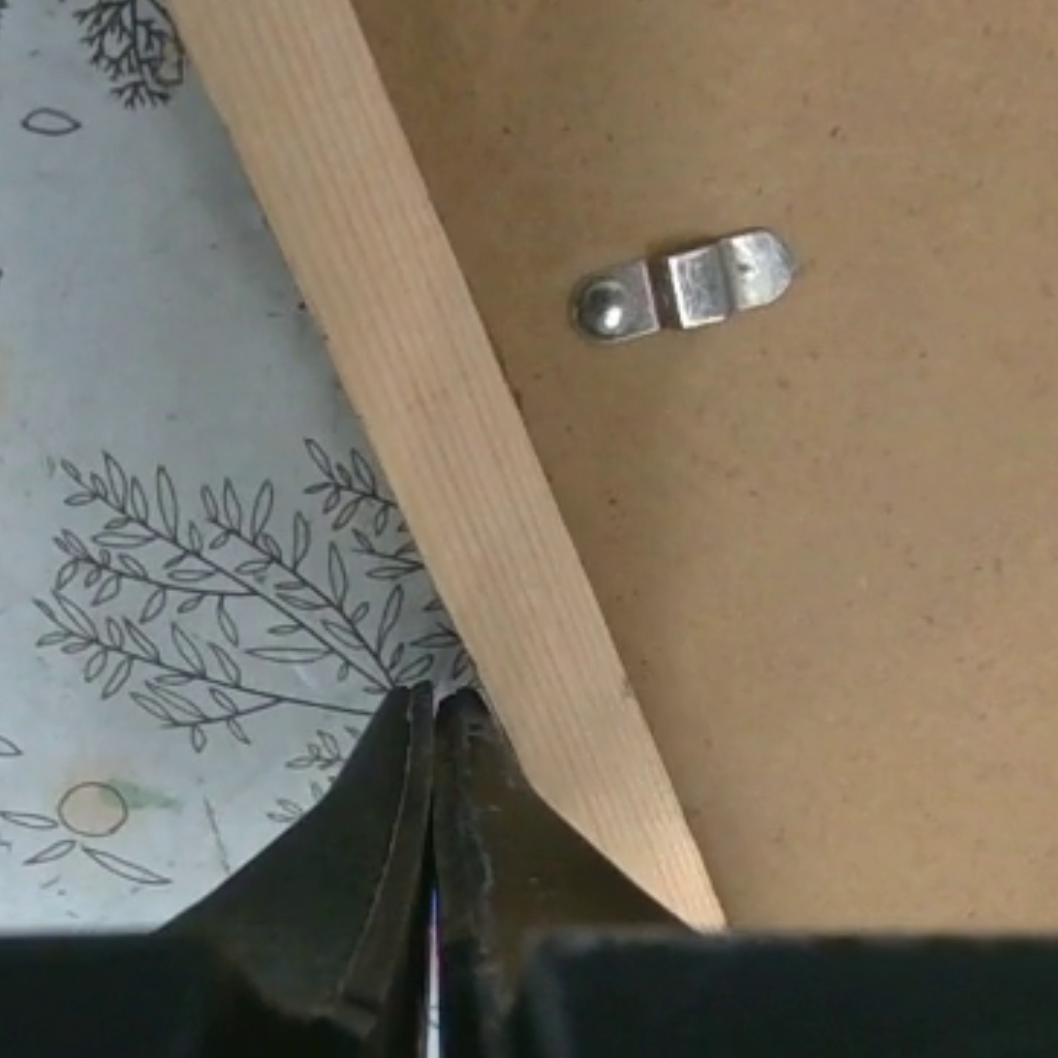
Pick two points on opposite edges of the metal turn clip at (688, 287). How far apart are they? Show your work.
Physical span: about 2.3 cm
Opposite edges: (577, 317), (791, 261)
Apparent span = sqrt((791 - 577)^2 + (317 - 261)^2) = 221 px
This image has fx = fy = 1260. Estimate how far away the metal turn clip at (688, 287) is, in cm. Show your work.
Distance = focal length * physical span / apparent span = 1260 * 2.3 / 221 = 13.1 cm
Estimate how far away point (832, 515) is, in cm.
14.5
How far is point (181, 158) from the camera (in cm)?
13.2
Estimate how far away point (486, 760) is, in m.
0.116
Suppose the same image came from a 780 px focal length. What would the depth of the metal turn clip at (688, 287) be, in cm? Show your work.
Distance = focal length * physical span / apparent span = 780 * 2.3 / 221 = 8.1 cm
